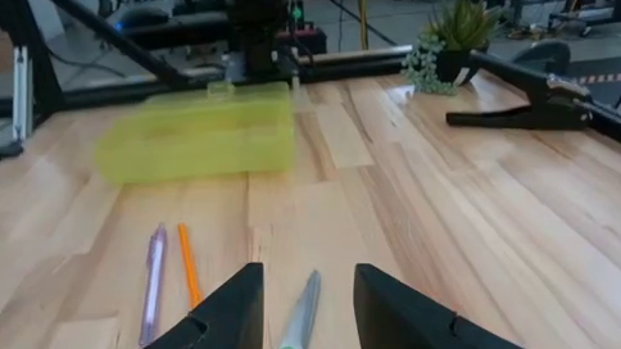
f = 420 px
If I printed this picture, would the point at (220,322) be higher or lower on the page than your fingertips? lower
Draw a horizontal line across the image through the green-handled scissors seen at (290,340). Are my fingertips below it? no
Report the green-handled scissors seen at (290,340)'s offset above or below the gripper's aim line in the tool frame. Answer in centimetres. 11.2 down
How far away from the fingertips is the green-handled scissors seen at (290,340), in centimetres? 16.2
